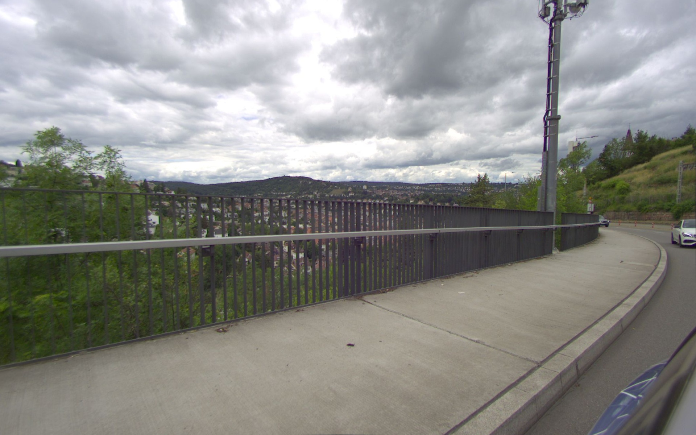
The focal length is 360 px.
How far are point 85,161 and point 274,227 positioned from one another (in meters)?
4.16

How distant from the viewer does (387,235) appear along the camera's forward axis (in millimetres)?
5489

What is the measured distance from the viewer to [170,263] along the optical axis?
27.9ft

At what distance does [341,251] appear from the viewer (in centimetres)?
489

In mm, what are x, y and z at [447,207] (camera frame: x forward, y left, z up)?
(6759, -1952, 110)

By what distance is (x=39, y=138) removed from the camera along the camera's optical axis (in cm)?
587

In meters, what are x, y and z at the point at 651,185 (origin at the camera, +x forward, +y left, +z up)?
(64.80, -55.53, 4.81)

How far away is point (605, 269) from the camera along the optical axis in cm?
843

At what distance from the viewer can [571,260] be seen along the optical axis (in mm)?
9540

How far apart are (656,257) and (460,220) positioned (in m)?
9.02

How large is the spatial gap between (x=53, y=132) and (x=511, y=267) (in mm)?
9209

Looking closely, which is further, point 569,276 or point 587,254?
point 587,254

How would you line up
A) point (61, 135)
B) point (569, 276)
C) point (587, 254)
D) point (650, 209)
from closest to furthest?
1. point (61, 135)
2. point (569, 276)
3. point (587, 254)
4. point (650, 209)

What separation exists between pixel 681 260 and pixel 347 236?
13.9m

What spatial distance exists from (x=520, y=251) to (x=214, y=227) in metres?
8.03

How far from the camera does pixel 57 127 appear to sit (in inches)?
240

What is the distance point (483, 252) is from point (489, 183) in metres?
65.9

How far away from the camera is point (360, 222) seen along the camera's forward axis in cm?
513

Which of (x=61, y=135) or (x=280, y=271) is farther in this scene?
(x=280, y=271)

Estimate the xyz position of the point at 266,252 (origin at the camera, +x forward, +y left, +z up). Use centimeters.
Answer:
(409, 87, -43)

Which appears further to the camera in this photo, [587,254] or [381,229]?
[587,254]

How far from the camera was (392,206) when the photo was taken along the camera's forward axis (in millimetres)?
5554

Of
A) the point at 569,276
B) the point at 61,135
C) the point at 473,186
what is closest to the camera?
the point at 61,135
